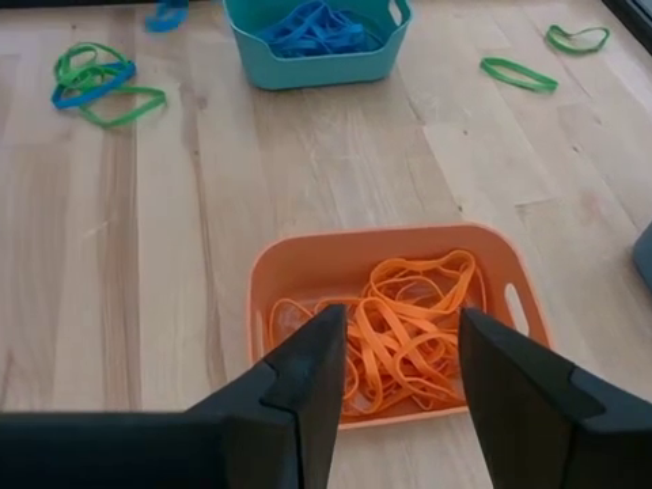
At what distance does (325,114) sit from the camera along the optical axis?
1.260ft

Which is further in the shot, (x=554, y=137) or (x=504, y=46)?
(x=504, y=46)

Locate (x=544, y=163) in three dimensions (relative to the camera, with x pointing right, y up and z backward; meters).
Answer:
(0.188, 0.070, -0.365)

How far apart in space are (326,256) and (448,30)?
33.7 centimetres

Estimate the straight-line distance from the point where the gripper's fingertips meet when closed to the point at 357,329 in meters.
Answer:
0.145

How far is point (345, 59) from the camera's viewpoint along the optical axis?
376mm

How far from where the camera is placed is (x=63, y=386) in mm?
260

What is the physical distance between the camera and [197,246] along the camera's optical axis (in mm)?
311

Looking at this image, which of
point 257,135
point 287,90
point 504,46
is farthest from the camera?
point 504,46

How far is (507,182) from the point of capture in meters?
0.352

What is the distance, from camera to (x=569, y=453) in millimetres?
57

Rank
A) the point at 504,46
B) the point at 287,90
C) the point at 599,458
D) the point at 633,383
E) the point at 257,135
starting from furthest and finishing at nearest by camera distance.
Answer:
the point at 504,46, the point at 287,90, the point at 257,135, the point at 633,383, the point at 599,458

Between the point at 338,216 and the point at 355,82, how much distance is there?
0.153m

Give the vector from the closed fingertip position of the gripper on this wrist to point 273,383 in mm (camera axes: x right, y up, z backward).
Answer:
(-28, -1, 42)

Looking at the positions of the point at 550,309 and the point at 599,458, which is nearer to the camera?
the point at 599,458

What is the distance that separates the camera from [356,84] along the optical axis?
1.334ft

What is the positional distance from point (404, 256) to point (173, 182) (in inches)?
7.23

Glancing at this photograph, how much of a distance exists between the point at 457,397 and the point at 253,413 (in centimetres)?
21.5

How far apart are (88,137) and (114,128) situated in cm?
2.0

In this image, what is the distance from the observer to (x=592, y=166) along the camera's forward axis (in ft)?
1.201

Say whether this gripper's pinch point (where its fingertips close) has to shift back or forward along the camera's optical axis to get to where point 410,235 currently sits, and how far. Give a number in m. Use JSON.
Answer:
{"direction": "forward", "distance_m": 0.151}

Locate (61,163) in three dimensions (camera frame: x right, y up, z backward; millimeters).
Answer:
(-196, 60, -344)

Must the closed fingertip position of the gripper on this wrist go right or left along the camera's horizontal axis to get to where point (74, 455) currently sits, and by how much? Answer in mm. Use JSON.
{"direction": "left", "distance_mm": 40}

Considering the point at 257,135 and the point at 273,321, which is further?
the point at 257,135

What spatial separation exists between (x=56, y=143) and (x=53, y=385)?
191 millimetres

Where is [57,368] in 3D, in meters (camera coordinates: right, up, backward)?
(-0.154, -0.072, -0.265)

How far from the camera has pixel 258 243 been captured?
31.4 cm
